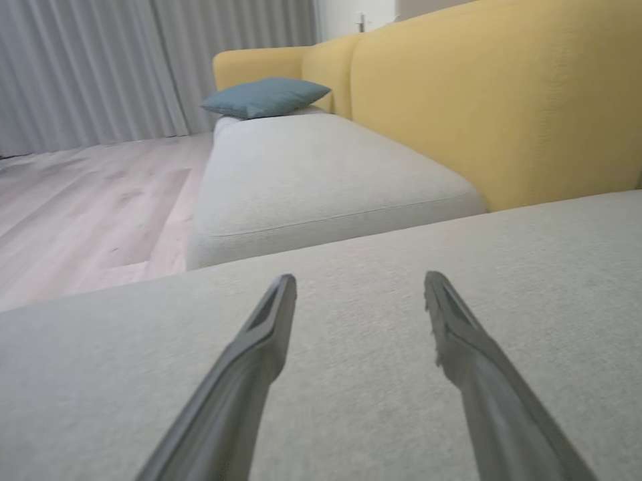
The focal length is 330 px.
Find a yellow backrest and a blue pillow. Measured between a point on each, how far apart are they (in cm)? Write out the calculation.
Yellow backrest: at (517, 85), depth ~ 56.9 cm
Blue pillow: at (267, 97), depth ~ 148.7 cm
Offset across the image ~ 81.7 cm
Depth offset = 148.7 - 56.9 = 91.8 cm
Distance = sqrt(offset across the image**2 + depth offset**2) = sqrt(81.7**2 + 91.8**2) = 122.9 cm
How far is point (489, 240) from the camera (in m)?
0.367
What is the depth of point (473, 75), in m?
0.671
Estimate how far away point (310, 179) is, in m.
0.633
